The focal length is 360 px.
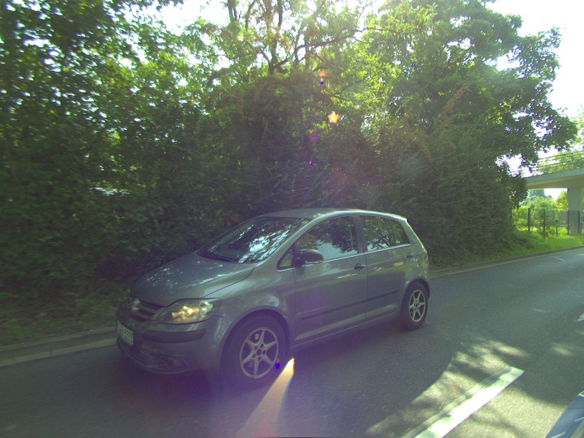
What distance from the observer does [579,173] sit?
26997 millimetres

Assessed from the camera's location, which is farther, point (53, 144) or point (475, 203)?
point (475, 203)

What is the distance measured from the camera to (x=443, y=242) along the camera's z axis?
34.0 feet

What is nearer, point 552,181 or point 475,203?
point 475,203

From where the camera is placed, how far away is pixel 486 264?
433 inches

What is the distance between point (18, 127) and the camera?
469 centimetres

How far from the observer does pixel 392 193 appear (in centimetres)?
888

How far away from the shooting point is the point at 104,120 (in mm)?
5576

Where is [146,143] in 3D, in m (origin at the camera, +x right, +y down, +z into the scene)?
(-2.14, -1.07, 5.38)

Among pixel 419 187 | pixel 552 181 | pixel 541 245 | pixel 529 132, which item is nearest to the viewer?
pixel 419 187

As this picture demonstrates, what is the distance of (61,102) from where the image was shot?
4843mm

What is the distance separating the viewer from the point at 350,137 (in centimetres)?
809

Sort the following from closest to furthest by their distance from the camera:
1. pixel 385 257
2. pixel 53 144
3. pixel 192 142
pixel 385 257
pixel 53 144
pixel 192 142

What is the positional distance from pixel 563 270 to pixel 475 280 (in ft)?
12.1

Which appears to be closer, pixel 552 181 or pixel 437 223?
pixel 437 223

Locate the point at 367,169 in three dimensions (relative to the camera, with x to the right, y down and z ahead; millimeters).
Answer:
(1797, -1150, 8596)

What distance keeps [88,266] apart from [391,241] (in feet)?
14.1

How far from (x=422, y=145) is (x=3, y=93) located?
8.34 m

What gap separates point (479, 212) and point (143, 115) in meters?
10.6

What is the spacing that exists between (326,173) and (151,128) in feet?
11.5

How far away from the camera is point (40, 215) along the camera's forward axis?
4.61m

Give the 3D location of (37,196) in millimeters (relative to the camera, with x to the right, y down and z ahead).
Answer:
(-3265, -285, 4724)

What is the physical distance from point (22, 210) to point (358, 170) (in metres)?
6.06
